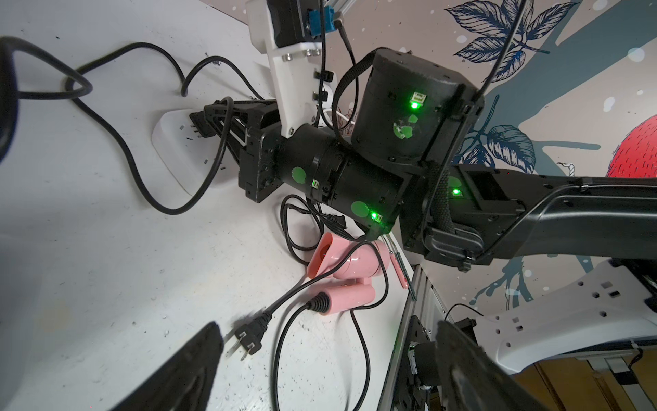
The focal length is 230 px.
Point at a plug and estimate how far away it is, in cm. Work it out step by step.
Position in the image: (249, 333)
Endpoints: (246, 324), (260, 347)
Apparent size = √((260 − 246)² + (347 − 324)²) = 27 px
Real size ≈ 2.5 cm
Distance = focal length × real size / apparent size = 230 × 2.5 / 27 = 21.3 cm
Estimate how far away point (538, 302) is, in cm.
30.1
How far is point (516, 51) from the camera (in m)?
0.480
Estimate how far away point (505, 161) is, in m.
0.535
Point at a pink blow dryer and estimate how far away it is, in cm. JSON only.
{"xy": [347, 296], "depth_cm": 33.9}
